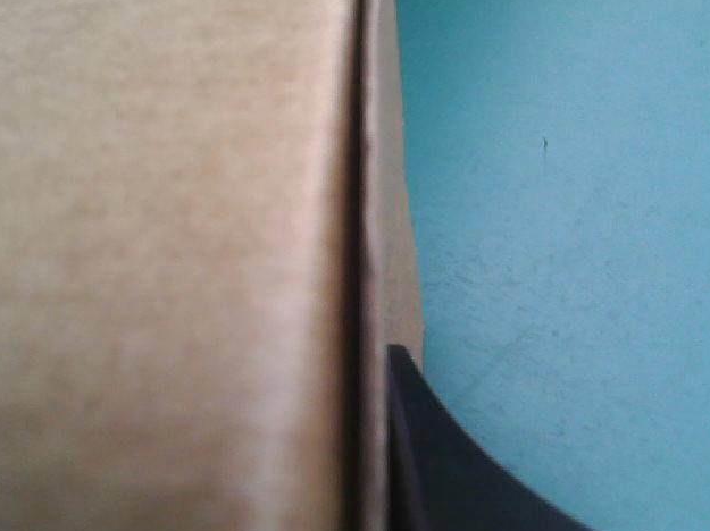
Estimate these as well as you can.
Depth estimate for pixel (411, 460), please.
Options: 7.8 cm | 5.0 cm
7.8 cm
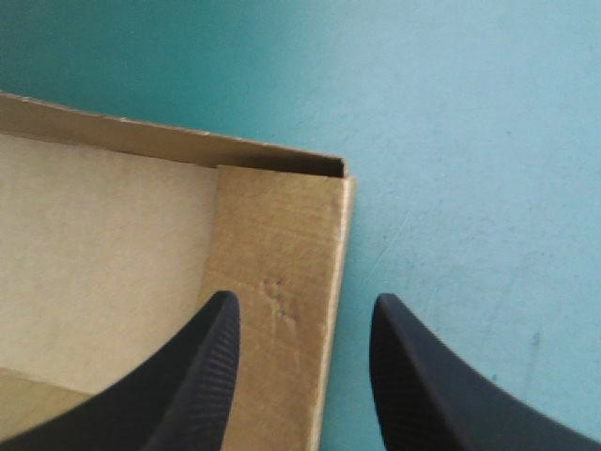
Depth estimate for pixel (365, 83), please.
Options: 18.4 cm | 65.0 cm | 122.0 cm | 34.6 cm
34.6 cm
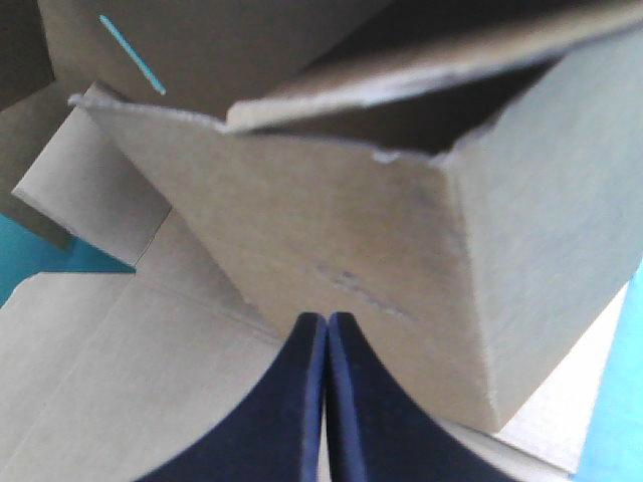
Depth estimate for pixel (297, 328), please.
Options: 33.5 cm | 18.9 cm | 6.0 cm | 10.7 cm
10.7 cm
